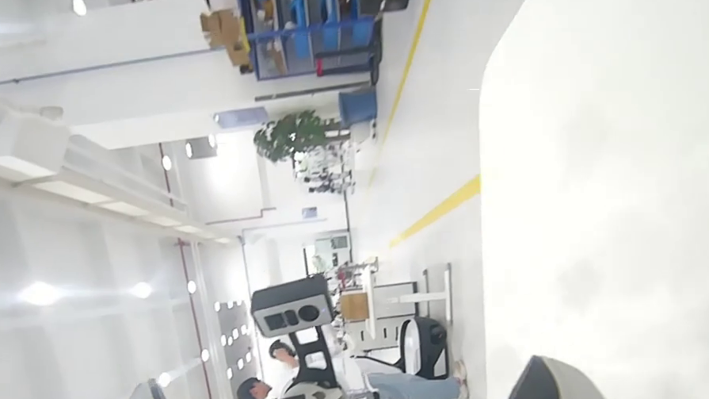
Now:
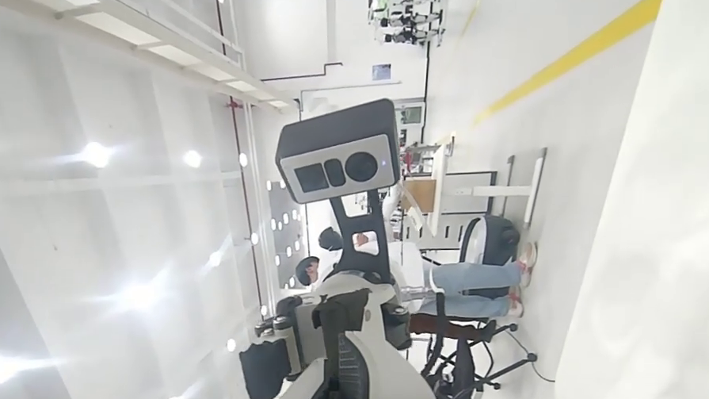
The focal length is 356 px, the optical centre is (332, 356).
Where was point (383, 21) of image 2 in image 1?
[305, 179]
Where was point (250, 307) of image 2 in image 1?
out of view
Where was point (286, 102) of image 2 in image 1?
[229, 239]
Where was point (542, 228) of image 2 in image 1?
[463, 323]
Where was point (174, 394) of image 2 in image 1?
out of view
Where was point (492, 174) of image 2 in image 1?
[413, 284]
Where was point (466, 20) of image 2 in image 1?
[371, 175]
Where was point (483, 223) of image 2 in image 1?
[414, 323]
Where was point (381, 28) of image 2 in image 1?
[305, 183]
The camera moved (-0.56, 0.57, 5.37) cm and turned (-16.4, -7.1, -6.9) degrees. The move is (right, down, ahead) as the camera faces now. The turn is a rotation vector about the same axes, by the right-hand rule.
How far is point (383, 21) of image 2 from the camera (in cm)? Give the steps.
Same point in image 1: (305, 179)
Lens distortion: small
Without the rotation = (305, 179) rotated by (16.4, 7.1, 6.9) degrees = (382, 26)
Shift in y = 26 - 21 = 5 px, too small to triangulate
Depth by eye ~ 512.3 cm
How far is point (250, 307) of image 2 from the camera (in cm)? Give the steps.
Same point in image 1: out of view, so can't triangulate
Depth by eye ~ 657.6 cm
